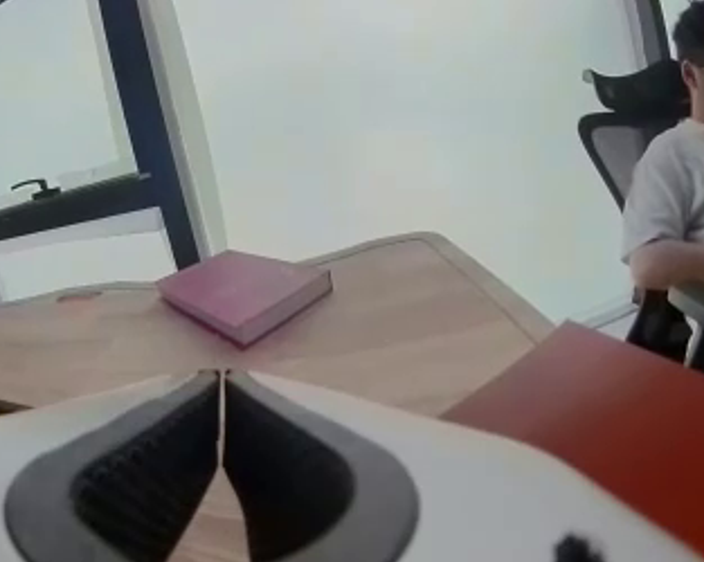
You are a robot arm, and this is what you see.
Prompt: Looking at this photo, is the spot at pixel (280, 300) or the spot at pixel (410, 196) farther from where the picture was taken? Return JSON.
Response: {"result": "spot at pixel (410, 196)"}

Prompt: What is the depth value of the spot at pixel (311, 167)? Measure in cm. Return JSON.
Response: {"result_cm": 92.8}

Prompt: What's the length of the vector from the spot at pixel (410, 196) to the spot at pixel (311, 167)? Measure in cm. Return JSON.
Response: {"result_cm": 30.7}

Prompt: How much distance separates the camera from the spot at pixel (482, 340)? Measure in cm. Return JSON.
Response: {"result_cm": 35.7}

